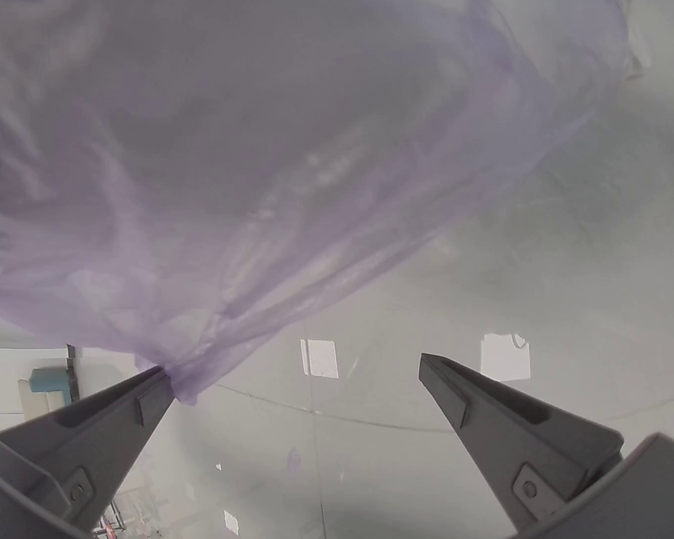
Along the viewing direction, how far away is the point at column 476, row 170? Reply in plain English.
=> The estimated depth of the point at column 476, row 170 from the camera is 0.170 meters.
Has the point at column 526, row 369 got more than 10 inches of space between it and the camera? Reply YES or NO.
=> NO.
